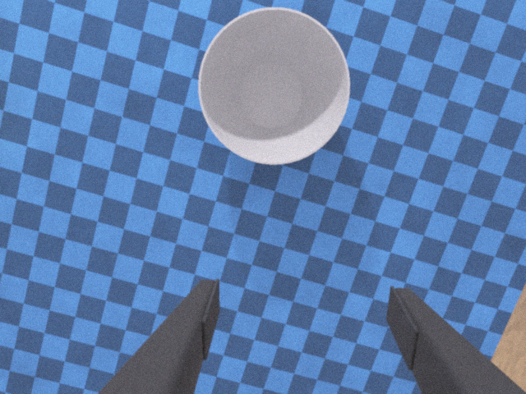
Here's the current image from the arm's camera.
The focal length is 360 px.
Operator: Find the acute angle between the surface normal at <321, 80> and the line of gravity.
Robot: 56°
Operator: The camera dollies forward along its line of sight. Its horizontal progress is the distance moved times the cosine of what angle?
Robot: 80°
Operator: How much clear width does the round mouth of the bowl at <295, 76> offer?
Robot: 104 mm
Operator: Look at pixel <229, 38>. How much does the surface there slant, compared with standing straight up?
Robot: 15°
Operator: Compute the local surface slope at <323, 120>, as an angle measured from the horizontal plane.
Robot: 64°
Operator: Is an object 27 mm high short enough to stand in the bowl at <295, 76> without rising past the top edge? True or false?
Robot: True
